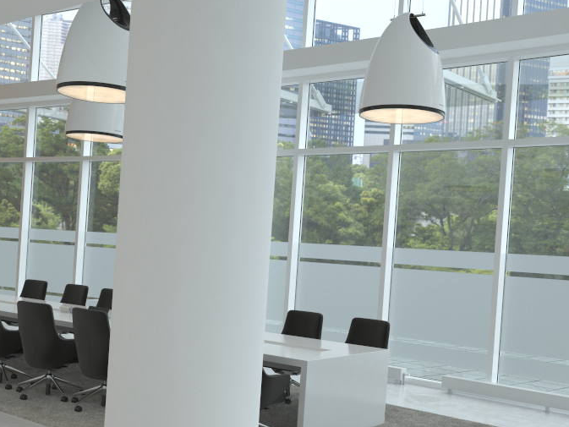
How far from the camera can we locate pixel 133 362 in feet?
9.49

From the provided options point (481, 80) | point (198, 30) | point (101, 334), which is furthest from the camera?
point (481, 80)

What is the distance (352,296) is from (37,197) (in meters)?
7.26

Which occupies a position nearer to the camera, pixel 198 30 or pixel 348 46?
pixel 198 30

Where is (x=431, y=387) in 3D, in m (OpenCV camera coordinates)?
(1.91, 2.27, 9.74)

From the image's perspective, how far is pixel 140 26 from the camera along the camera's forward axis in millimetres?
3025

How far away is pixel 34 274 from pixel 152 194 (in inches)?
496

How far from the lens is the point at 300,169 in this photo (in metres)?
11.4

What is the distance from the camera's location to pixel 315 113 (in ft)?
37.4

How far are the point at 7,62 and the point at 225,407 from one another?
46.8 feet

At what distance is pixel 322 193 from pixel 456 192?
2.09 metres

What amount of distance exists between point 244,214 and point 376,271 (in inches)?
307

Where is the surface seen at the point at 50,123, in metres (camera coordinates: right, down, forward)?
(-4.61, -1.76, 14.71)

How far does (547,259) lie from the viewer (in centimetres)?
917

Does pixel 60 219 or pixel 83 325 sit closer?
pixel 83 325

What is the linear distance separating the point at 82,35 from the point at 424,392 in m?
5.78

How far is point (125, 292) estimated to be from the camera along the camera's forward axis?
2953 mm

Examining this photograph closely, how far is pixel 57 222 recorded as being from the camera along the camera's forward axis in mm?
14403

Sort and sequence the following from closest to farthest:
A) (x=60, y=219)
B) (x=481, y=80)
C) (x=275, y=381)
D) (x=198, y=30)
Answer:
(x=198, y=30) < (x=275, y=381) < (x=481, y=80) < (x=60, y=219)

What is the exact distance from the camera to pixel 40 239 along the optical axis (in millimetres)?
14619

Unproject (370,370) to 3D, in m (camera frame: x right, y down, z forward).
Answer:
(0.81, 1.48, 7.02)

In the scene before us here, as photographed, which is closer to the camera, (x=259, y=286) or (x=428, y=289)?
(x=259, y=286)

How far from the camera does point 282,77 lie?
11552 millimetres
